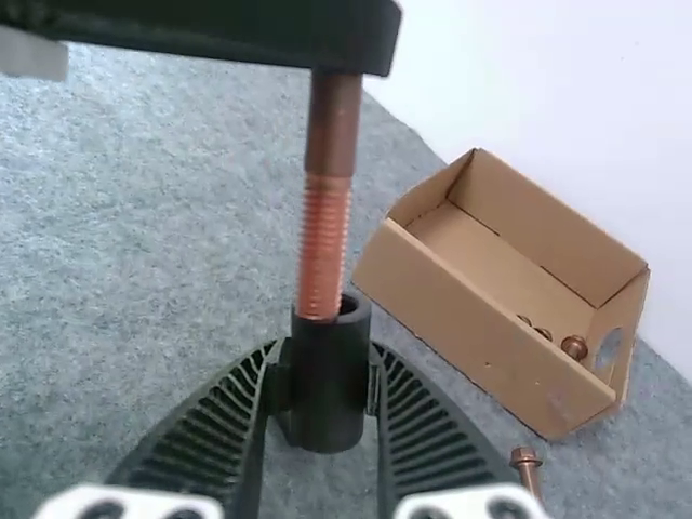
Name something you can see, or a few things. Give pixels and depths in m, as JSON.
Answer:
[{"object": "sleeve", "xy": [324, 378], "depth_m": 0.119}]

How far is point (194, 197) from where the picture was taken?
1.228 feet

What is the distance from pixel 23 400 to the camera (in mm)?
242

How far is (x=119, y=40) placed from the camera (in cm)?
9.2

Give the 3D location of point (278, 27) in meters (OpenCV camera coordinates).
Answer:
(-0.015, -0.044, 0.093)

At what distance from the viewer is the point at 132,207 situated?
0.347 m

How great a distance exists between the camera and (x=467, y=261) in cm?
44.9

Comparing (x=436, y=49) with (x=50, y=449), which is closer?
(x=50, y=449)

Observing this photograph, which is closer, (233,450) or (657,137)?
(233,450)

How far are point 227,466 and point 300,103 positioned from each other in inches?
19.27

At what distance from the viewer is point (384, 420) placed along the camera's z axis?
0.325 feet

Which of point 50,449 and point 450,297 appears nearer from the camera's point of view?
point 50,449

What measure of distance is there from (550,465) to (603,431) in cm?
6.9

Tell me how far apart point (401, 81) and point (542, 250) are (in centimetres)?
25.2

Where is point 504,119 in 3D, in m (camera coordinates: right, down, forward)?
(0.152, -0.144, 0.502)

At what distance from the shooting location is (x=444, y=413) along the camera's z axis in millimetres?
98

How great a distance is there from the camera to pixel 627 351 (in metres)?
0.349

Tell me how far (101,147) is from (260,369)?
0.330m
